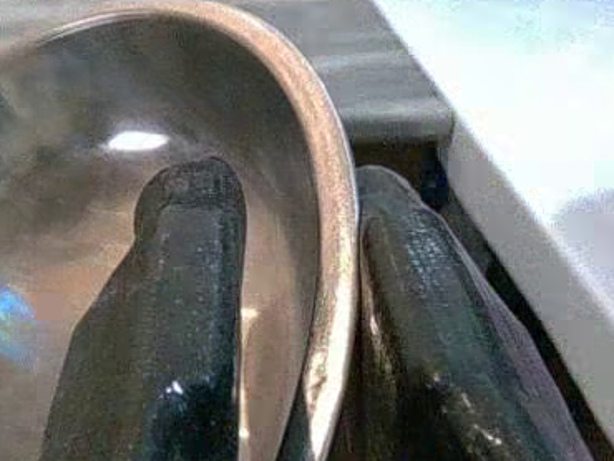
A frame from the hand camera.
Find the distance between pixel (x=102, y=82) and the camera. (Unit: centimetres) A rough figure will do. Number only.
17

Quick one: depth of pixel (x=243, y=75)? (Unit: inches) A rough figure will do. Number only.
5

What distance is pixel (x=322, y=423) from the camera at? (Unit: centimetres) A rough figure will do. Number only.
7

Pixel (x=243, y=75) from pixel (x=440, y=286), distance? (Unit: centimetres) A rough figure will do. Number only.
7

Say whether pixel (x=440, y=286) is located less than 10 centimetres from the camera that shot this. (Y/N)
Y

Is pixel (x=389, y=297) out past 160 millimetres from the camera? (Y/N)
N

